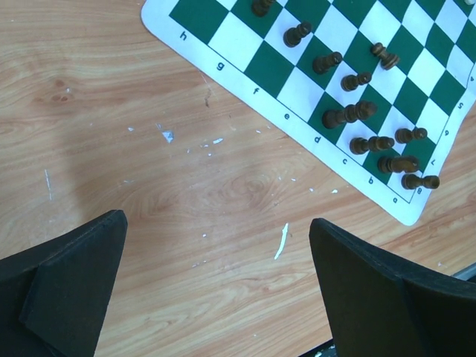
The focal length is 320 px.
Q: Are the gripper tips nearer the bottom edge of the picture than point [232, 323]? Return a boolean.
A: False.
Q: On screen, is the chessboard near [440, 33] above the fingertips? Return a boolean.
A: True.
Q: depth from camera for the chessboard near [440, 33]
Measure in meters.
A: Roughly 0.345 m.
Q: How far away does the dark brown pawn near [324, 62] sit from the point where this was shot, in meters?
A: Roughly 0.284 m.
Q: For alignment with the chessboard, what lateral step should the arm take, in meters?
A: Right: 0.239 m.
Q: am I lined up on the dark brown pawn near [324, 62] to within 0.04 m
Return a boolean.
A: False
